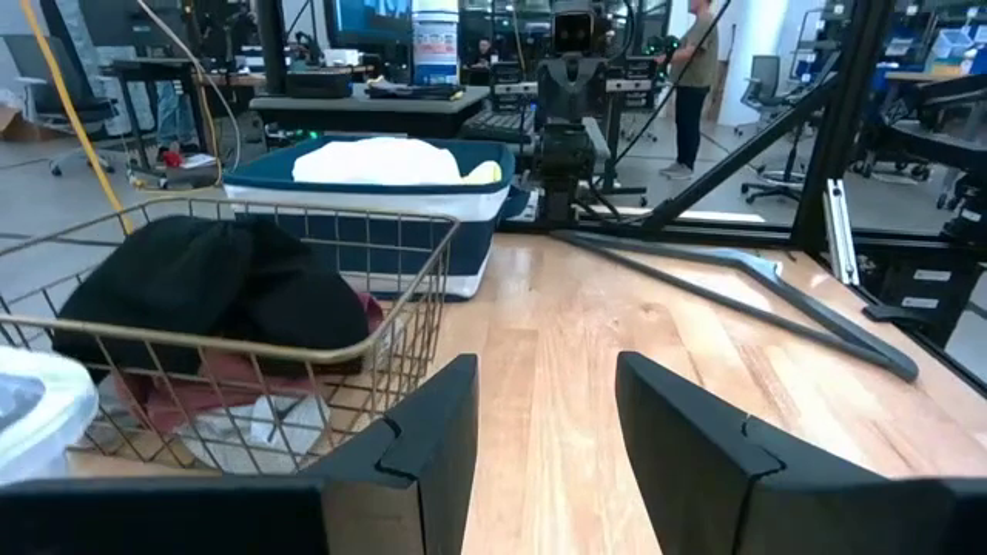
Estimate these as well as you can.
How far must the fingertips go to be at the black cloth seen at (213,278)?
A) 378 mm
B) 177 mm
C) 259 mm
D) 552 mm
C) 259 mm
